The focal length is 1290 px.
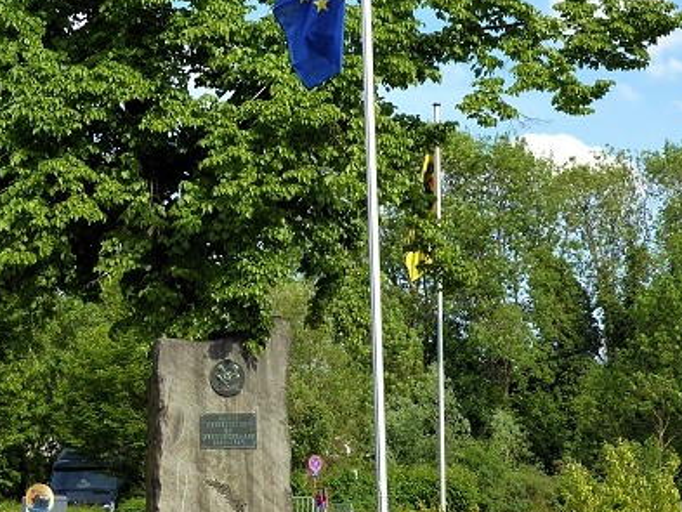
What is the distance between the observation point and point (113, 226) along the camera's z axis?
18.4 m

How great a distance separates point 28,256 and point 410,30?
6096 mm

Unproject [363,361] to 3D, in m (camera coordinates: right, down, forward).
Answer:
(0.82, 3.96, 48.86)

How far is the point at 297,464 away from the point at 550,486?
30.8 feet

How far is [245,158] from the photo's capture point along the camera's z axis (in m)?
16.6

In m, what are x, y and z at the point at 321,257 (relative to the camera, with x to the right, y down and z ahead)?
(-0.28, 0.02, 18.65)

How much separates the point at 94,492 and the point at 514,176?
27.6 meters

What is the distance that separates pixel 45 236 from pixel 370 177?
6.25 metres

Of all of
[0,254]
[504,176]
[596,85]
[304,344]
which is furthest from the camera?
[504,176]

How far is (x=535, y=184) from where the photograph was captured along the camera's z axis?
6133 centimetres

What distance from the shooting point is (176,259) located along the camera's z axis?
18310mm

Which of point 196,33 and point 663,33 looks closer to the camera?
point 196,33

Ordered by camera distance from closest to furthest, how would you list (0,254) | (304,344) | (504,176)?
(0,254) < (304,344) < (504,176)

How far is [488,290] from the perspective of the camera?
56.9 m

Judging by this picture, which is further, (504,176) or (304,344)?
(504,176)

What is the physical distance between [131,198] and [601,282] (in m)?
49.4

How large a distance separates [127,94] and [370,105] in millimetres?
5472

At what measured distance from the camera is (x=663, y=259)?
61.7 meters

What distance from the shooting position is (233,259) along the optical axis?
56.7 feet

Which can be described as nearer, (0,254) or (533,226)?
(0,254)

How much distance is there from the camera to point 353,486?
4730 cm

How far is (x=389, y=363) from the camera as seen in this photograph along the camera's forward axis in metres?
55.0

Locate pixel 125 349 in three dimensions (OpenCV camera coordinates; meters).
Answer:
(-6.59, 2.87, 39.30)
